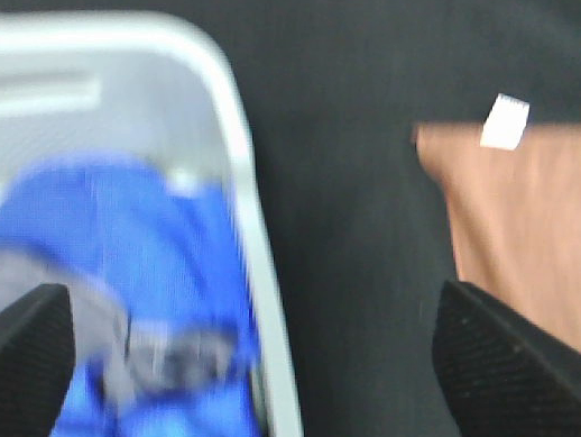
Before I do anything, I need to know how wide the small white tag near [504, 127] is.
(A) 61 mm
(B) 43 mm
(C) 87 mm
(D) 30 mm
(D)
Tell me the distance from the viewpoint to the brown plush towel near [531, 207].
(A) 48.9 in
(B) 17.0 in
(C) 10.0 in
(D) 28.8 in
(B)
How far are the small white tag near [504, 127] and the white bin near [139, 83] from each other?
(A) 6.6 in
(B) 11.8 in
(B)
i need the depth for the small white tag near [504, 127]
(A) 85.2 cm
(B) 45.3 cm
(B)
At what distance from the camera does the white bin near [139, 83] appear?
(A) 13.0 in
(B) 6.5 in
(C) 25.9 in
(A)
